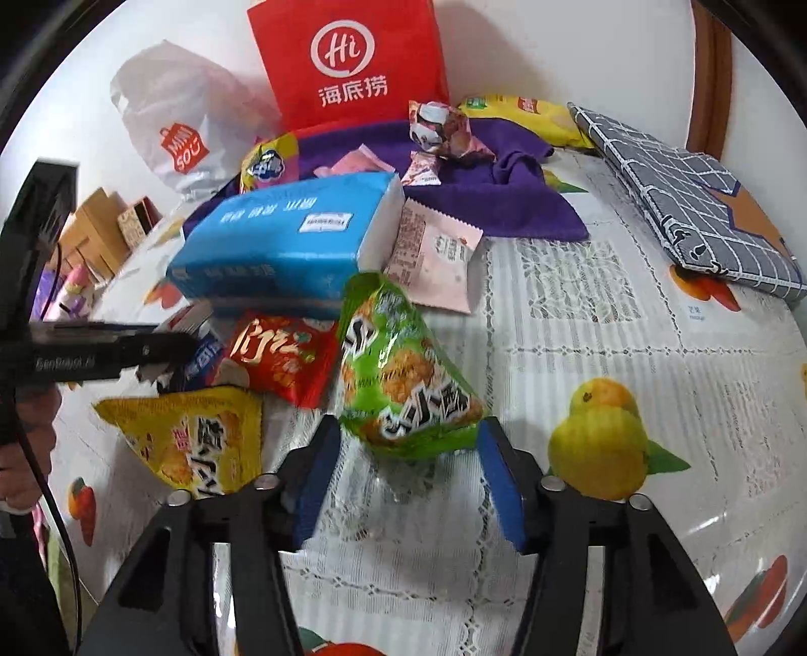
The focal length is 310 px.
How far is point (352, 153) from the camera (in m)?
0.27
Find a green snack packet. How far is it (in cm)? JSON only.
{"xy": [398, 373], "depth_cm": 10.7}
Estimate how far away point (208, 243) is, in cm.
16.0
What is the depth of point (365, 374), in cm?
11.0
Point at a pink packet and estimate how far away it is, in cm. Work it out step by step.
Location: (439, 257)
Endpoints: (394, 246), (467, 269)
Size in pixels = sqrt((467 - 394)^2 + (269 - 246)^2) = 77 px
Real size ≈ 4.3 cm
Depth = focal length * real size / size in pixels = 310 * 4.3 / 77 = 17.3 cm
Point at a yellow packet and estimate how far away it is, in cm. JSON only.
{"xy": [191, 439], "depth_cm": 10.8}
